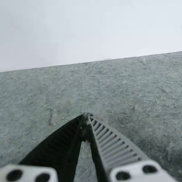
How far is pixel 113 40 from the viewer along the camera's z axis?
1.431ft

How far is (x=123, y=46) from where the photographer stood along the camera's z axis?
0.446 m

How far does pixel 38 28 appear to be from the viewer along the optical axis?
0.419m

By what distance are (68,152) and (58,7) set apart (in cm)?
37.7

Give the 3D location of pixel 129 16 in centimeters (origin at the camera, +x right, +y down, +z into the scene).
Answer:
(8.9, -17.6, 40.1)

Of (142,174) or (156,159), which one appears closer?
(142,174)

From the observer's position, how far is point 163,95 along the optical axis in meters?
0.317

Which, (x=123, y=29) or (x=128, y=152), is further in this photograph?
(x=123, y=29)

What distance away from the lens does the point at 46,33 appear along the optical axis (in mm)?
427

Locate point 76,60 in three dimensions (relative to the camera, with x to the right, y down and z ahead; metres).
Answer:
(-0.039, -0.084, 0.472)

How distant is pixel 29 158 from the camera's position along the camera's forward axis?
0.086 m

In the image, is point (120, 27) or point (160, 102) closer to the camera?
point (160, 102)

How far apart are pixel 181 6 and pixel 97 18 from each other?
0.637 feet

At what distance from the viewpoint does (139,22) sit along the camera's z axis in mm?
409

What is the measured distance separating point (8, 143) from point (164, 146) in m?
0.233

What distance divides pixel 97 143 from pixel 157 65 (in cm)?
35.6

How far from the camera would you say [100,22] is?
1.347 feet

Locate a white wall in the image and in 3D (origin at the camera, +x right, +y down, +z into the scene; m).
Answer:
[94,26], at (0.010, -0.156, 0.416)
